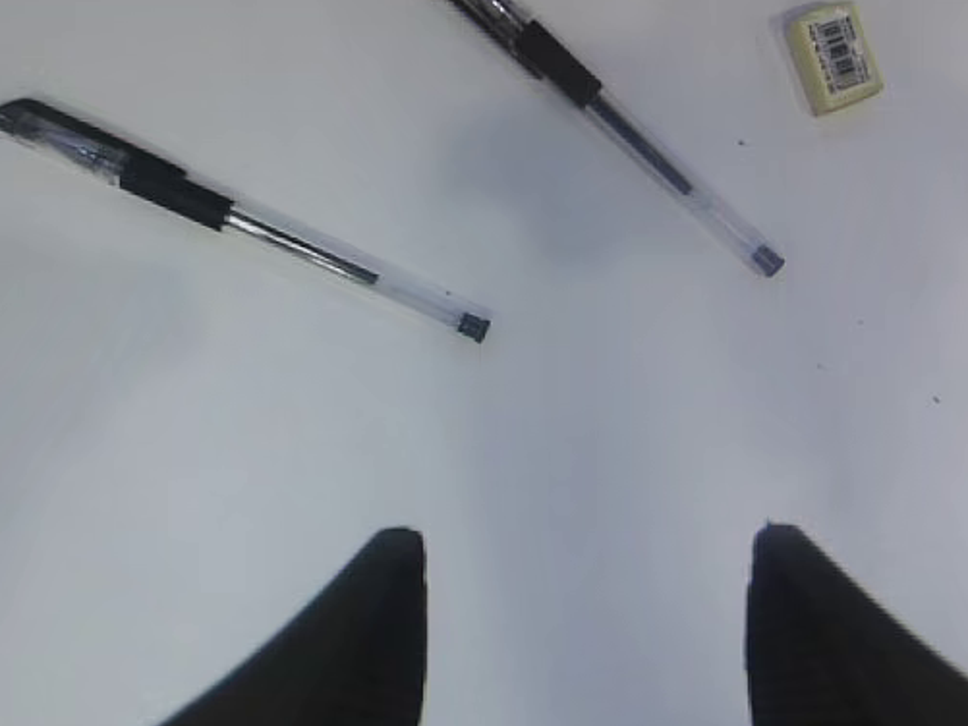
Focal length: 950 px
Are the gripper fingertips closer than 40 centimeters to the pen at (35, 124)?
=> yes
